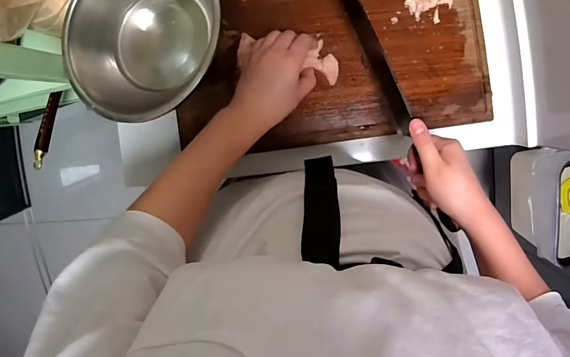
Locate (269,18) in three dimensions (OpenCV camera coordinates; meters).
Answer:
(-0.025, -0.206, 0.480)

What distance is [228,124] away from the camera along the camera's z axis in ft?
1.323

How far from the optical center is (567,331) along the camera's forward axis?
288 mm

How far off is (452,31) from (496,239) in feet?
0.980

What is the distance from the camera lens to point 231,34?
0.485 m

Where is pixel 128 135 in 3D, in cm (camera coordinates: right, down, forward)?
(-22.4, -5.6, 52.2)

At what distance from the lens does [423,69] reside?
19.18 inches

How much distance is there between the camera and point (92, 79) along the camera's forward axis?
0.433m

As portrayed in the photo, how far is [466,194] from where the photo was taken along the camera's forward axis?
1.206 feet

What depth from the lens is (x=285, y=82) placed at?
413 millimetres

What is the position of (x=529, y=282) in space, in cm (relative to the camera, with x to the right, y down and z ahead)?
(24.6, 11.5, 33.7)

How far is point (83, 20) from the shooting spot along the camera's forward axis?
408 millimetres

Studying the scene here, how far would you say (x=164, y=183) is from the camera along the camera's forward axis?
0.377 meters
